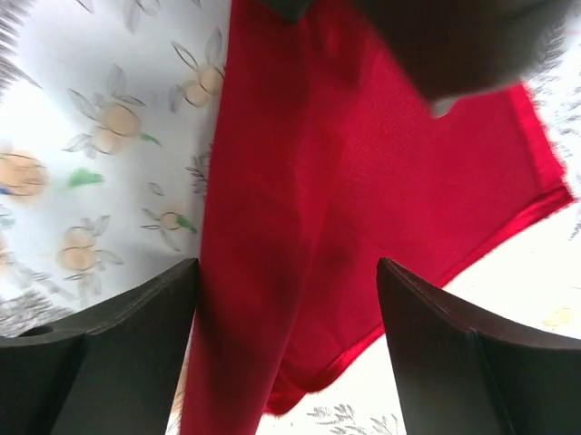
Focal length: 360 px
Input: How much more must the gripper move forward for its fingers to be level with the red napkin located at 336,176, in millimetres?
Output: 33 millimetres
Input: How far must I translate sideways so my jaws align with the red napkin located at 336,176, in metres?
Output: right: 0.021 metres
